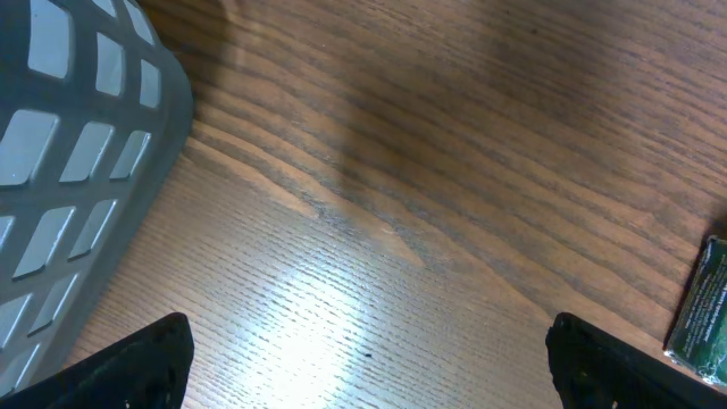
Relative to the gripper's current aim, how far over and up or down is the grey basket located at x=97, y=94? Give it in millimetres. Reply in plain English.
Before approaching the grey basket, the arm must first move 88mm left and 52mm up.
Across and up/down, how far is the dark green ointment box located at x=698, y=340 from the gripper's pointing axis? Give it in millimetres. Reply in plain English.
The sideways and vertical offset from the gripper's axis to the dark green ointment box located at x=698, y=340 is 156mm right and 60mm down.
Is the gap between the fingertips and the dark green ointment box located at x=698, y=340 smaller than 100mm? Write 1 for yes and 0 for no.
0
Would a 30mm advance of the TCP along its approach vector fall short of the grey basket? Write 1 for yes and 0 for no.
1
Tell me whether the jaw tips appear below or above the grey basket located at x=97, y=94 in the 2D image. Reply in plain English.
The jaw tips appear below the grey basket located at x=97, y=94 in the 2D image.
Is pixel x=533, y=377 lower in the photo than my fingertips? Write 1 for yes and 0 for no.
1.
